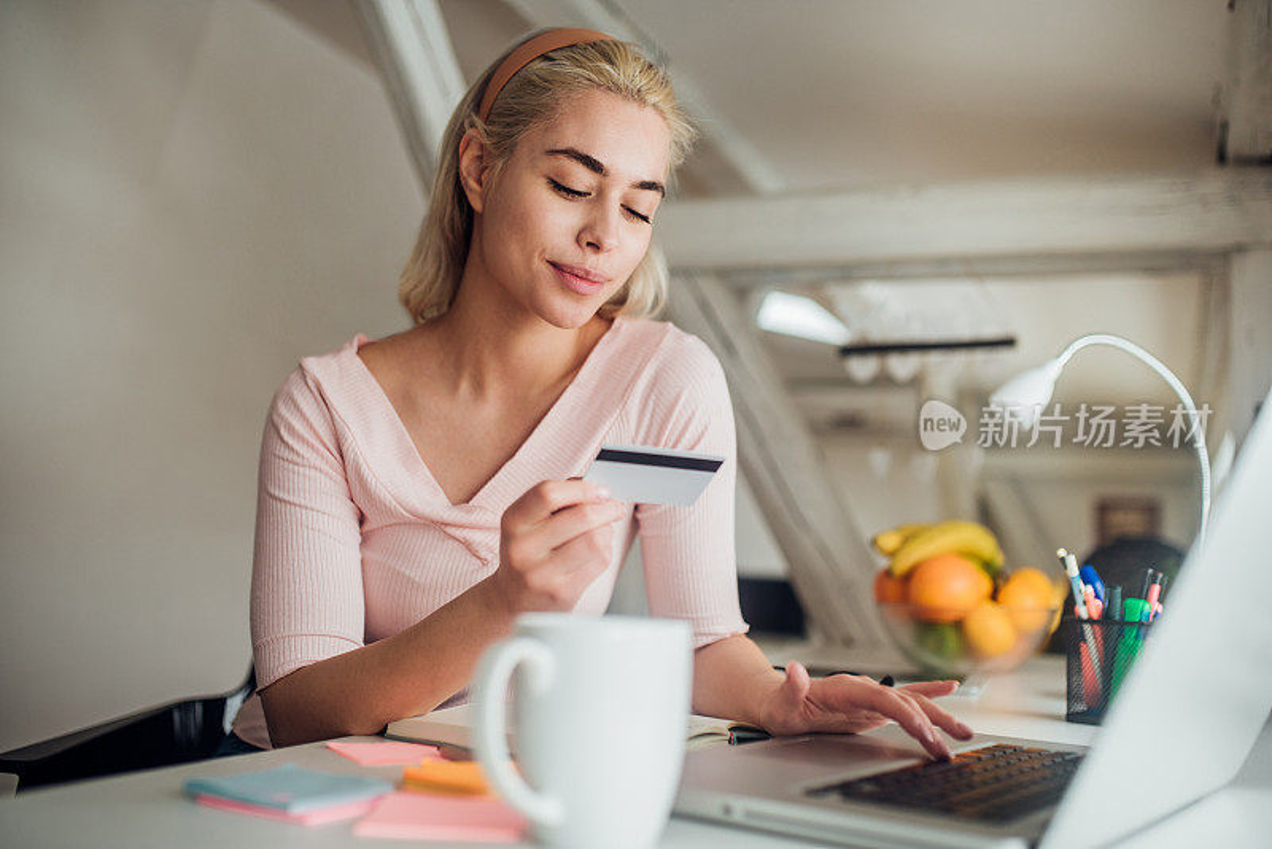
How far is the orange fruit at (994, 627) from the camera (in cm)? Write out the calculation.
Opposite edges: (977, 606), (1001, 657)
True size ≈ 7.3 cm
Size in the image = √((1001 - 977)² + (657 - 606)²) = 56 px
Focal length ≈ 1100 px
Depth = focal length · true size / size in the image = 1100 · 7.3 / 56 = 143.4 cm
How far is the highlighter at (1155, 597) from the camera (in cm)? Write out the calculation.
Opposite edges: (1154, 572), (1151, 621)
True size ≈ 5.4 cm
Size in the image = √((1154 - 1151)² + (621 - 572)²) = 49 px
Depth = focal length · true size / size in the image = 1100 · 5.4 / 49 = 121.2 cm
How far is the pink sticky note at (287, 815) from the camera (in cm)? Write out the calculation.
Opposite edges: (196, 801), (373, 803)
True size ≈ 10.0 cm
Size in the image = √((373 - 196)² + (803 - 801)²) = 177 px
Depth = focal length · true size / size in the image = 1100 · 10.0 / 177 = 62.1 cm
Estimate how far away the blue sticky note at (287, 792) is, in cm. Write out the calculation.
Opposite edges: (184, 789), (389, 789)
True size ≈ 12.0 cm
Size in the image = 389 - 184 = 205 px
Depth = focal length · true size / size in the image = 1100 · 12.0 / 205 = 64.4 cm
